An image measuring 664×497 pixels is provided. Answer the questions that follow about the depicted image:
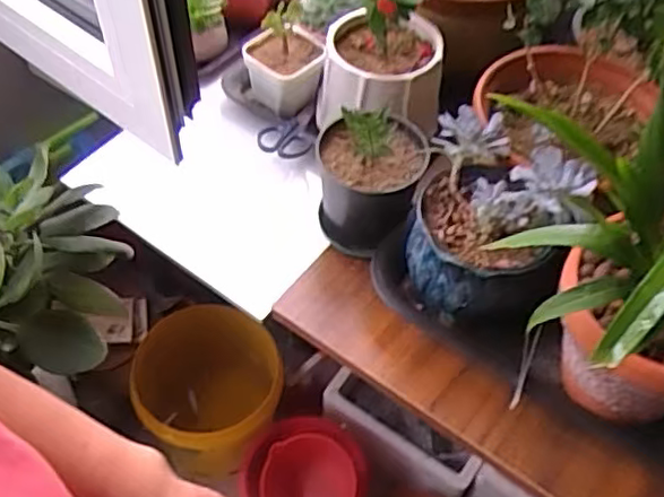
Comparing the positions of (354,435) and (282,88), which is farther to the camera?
(354,435)

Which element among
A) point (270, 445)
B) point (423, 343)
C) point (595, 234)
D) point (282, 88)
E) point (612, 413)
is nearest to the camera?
point (595, 234)

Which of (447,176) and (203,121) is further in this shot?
(203,121)

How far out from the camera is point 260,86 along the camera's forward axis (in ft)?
2.685

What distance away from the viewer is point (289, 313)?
26.88 inches

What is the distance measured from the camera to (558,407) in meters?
0.637

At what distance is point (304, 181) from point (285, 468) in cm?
59.5

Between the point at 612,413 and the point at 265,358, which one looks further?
the point at 265,358

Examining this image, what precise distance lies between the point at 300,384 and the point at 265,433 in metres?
0.136

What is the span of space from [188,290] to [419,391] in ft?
2.269

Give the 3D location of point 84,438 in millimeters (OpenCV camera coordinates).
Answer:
(-156, 120, 437)

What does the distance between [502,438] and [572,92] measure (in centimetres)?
36.3

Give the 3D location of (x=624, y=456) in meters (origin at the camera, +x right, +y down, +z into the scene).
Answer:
(0.252, 0.180, 0.611)

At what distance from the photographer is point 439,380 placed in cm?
65.3

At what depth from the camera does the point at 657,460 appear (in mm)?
605

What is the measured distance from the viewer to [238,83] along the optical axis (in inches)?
33.76

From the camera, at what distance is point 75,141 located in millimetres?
1003

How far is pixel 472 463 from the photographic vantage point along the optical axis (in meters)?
1.225

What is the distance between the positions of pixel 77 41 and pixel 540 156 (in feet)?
1.318

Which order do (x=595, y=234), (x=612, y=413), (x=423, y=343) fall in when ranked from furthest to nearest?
(x=423, y=343)
(x=612, y=413)
(x=595, y=234)

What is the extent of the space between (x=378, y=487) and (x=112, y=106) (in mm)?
856

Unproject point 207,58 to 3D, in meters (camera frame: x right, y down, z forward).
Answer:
(-0.152, -0.233, 0.852)

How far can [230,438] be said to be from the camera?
4.007 ft
